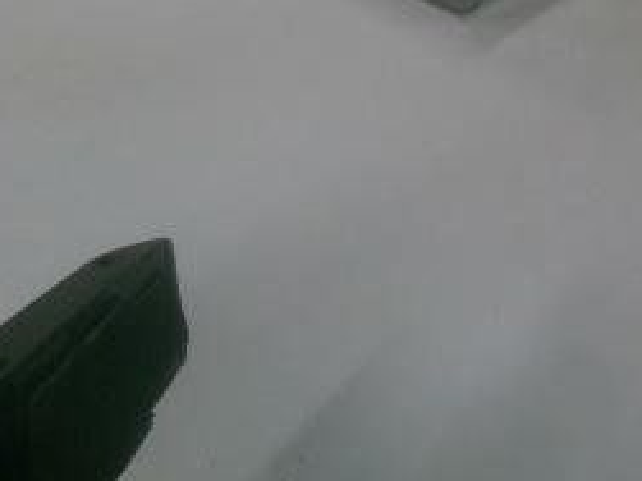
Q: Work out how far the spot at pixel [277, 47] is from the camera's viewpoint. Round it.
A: 0.23m.
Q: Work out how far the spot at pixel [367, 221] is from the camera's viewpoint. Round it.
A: 0.17m.
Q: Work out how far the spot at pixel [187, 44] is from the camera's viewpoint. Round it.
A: 0.24m.
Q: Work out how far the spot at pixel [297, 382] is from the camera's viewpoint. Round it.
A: 0.14m.
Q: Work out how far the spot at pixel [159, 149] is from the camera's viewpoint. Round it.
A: 0.21m.
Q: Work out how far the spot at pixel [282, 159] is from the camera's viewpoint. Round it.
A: 0.19m.
